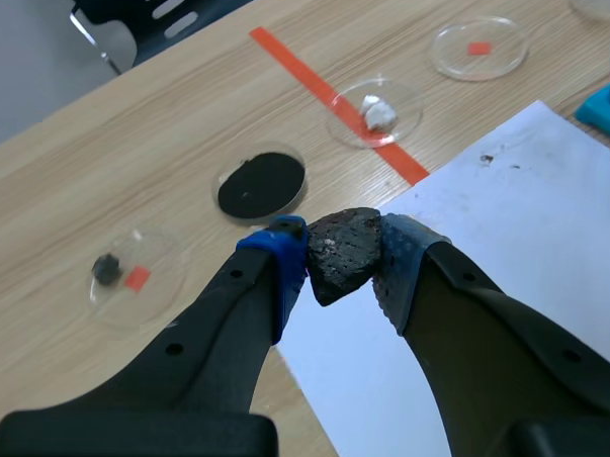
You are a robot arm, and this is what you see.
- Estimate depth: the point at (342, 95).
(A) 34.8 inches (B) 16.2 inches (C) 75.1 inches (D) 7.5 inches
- (B) 16.2 inches
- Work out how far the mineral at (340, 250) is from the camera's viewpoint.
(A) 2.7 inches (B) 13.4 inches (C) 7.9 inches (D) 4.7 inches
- (D) 4.7 inches
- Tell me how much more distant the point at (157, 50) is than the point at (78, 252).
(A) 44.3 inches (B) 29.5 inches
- (B) 29.5 inches
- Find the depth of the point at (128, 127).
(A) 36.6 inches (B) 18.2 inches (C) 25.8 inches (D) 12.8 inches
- (B) 18.2 inches
